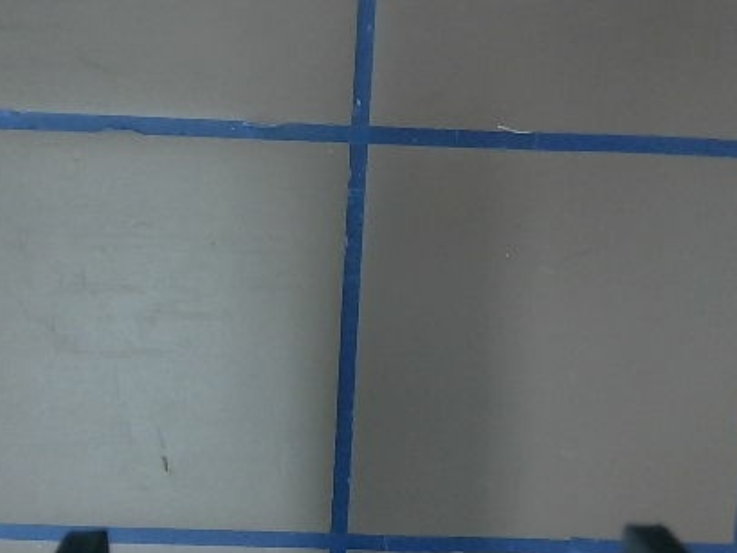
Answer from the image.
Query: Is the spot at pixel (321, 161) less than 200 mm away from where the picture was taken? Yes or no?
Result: No.
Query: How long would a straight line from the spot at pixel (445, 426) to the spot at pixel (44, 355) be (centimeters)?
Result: The distance is about 23.4 cm.
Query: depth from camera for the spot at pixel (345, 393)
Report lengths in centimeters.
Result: Around 48.3 cm.
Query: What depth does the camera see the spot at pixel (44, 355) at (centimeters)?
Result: Estimated at 46.3 cm.
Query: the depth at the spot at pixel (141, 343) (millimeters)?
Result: I'd say 467 mm.
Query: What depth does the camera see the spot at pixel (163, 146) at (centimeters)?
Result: Somewhere near 45.0 cm.
